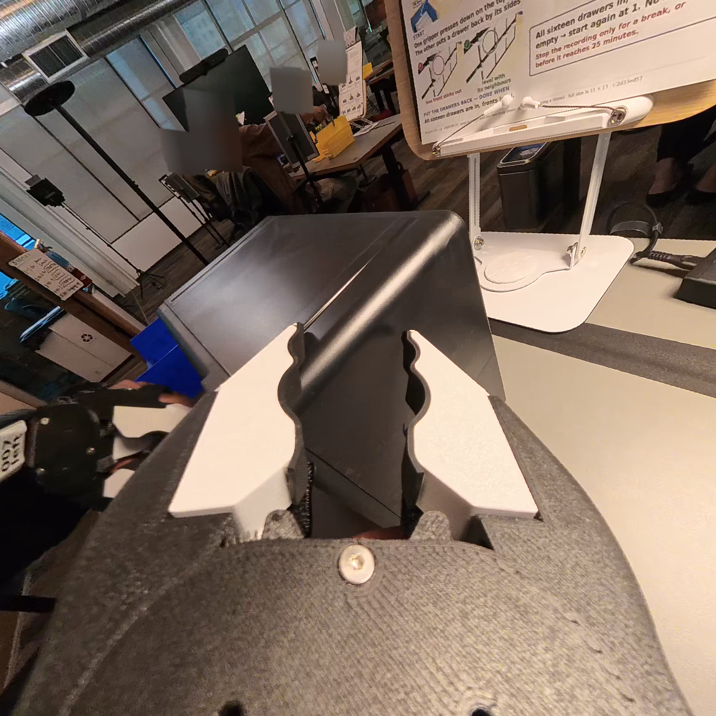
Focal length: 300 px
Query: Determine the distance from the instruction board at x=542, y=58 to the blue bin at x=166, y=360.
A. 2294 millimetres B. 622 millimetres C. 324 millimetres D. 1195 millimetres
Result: B
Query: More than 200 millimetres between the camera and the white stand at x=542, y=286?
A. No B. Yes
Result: B
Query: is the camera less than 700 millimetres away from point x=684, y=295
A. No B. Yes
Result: B
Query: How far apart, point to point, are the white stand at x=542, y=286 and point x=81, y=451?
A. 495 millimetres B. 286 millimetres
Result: A
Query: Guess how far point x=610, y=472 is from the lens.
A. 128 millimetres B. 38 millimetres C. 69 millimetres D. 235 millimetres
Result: D
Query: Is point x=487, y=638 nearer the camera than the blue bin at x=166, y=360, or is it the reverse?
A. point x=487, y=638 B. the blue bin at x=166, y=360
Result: A
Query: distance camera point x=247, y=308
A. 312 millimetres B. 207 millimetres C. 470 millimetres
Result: B
